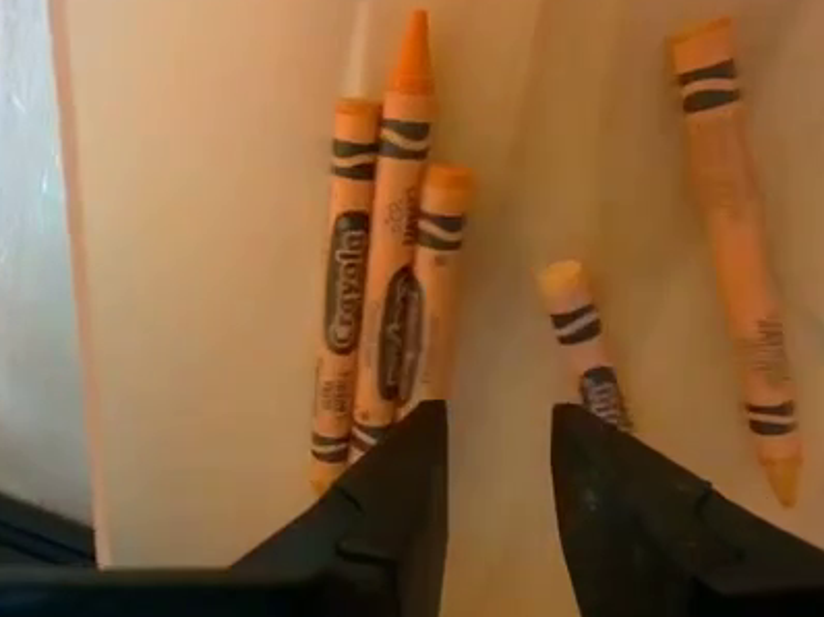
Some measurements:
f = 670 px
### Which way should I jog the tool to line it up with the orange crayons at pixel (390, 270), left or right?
The orange crayons at pixel (390, 270)? left.

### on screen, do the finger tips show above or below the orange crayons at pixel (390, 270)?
The finger tips appear below the orange crayons at pixel (390, 270) in the camera image.

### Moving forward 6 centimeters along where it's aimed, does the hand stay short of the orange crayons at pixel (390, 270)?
No

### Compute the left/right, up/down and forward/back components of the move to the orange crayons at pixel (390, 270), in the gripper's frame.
The gripper should go 2.0 centimeters left, 2.0 centimeters up and 2.5 centimeters forward.

